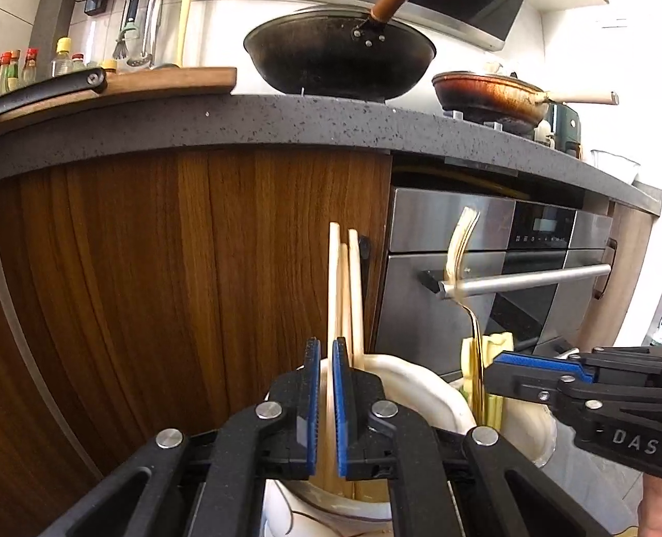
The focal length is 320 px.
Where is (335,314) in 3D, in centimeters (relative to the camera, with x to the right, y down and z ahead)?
(0.2, 2.0, 13.8)

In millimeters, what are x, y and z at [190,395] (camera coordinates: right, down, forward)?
(-178, 161, 352)

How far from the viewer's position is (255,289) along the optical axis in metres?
0.33

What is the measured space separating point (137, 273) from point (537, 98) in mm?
808

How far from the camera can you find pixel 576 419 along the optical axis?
0.09m

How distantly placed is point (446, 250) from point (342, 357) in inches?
12.42

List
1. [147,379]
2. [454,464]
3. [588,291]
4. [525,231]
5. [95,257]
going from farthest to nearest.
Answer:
[588,291] → [525,231] → [147,379] → [95,257] → [454,464]

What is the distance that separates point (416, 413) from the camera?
0.250 feet

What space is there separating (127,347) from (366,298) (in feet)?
0.95

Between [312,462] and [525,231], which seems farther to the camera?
[525,231]

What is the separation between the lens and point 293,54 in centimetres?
41.4

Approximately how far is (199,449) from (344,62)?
507 millimetres

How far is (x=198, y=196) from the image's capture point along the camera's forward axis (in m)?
0.27

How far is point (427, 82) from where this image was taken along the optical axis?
2.671 ft

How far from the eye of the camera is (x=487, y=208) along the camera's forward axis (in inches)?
14.86

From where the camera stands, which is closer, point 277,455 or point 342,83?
point 277,455

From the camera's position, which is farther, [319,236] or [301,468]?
[319,236]

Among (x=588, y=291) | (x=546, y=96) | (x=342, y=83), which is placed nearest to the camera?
(x=342, y=83)

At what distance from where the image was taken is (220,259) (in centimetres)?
30.3

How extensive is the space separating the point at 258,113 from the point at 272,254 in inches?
5.54

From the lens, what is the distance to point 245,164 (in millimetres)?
277

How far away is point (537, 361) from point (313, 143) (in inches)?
9.31

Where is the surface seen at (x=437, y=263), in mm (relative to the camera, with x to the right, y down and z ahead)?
(134, -6, 385)
